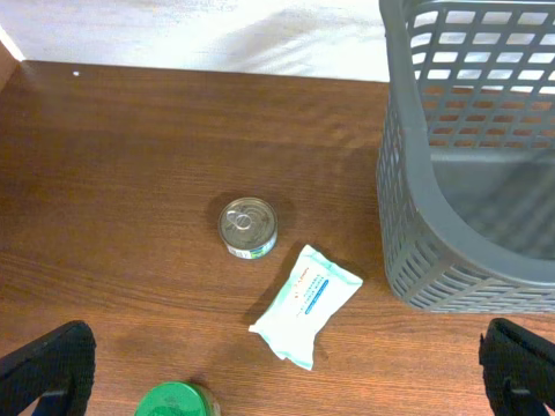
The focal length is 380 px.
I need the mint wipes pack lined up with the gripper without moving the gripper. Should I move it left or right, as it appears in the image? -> left
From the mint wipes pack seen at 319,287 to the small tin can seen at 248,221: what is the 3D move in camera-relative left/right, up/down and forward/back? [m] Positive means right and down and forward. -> [-0.091, -0.078, 0.035]
